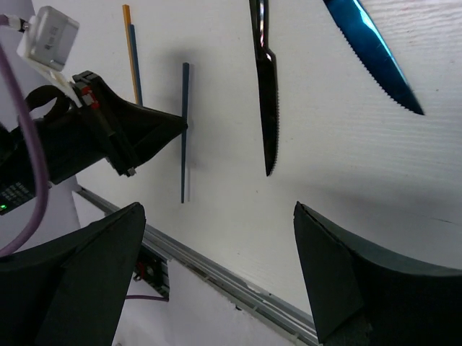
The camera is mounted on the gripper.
finger-to-blue knife seen at x=349, y=14 gap (cm):
17
the black knife seen at x=265, y=58 lateral offset from the fingertips (cm):
right by 4
the black knife seen at x=265, y=58 approach depth from the gripper tips (cm):
17
